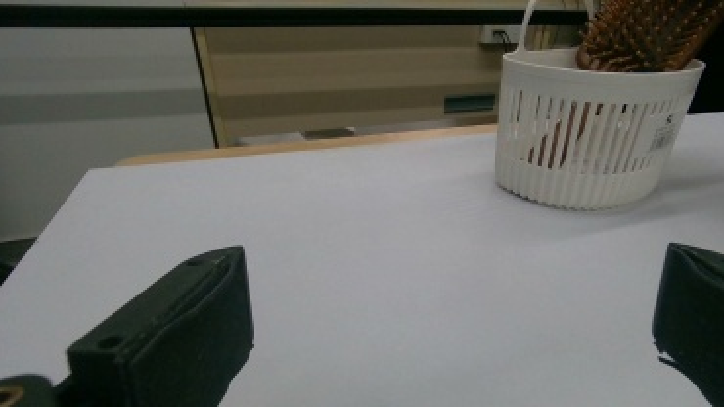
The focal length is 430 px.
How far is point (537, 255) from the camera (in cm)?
27.0
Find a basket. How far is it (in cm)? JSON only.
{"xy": [589, 122], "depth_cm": 28.7}
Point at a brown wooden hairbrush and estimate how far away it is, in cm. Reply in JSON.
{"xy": [644, 36], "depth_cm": 32.5}
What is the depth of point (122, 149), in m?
1.231
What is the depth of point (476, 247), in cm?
27.6
